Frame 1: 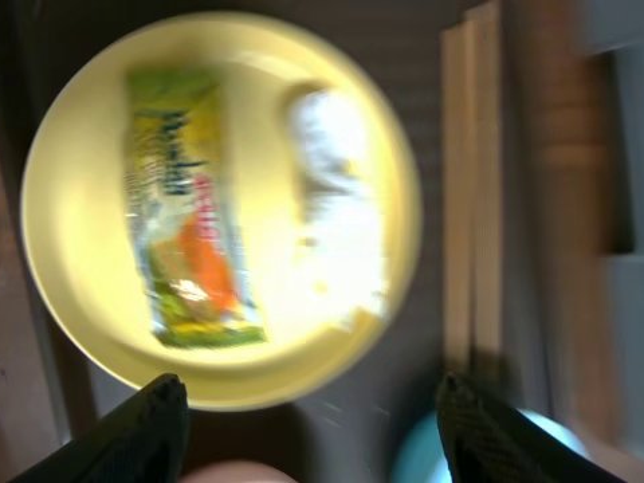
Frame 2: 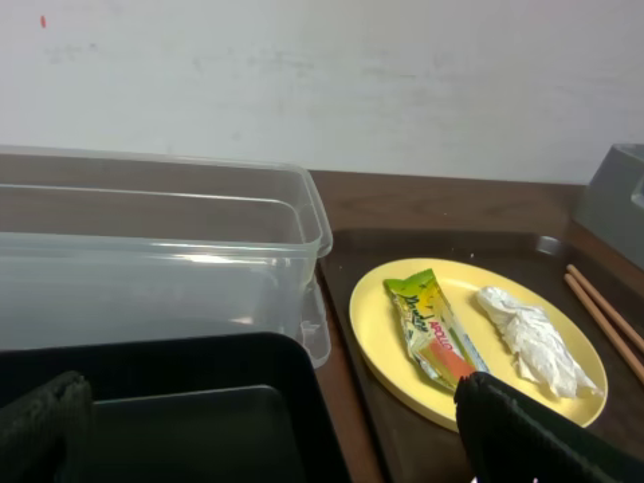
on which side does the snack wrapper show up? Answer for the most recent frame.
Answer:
Right.
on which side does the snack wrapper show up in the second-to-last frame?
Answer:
Left.
